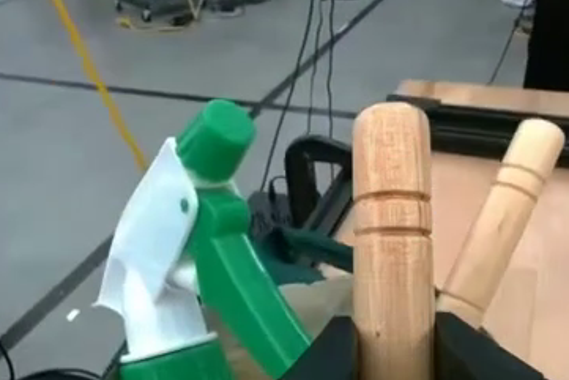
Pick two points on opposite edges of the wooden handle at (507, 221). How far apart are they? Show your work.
Actual size ≈ 1.6 cm
Endpoints: (481, 209), (524, 229)
Apparent size = √((524 - 481)² + (229 - 209)²) = 47 px
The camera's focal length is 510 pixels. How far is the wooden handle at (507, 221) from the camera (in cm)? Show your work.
Distance = focal length · actual size / apparent size = 510 · 1.6 / 47 = 17.4 cm
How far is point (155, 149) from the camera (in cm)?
234.4
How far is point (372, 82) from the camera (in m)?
2.766
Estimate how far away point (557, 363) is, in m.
0.310
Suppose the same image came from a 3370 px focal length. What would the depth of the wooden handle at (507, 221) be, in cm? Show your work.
Distance = focal length · actual size / apparent size = 3370 · 1.6 / 47 = 114.7 cm
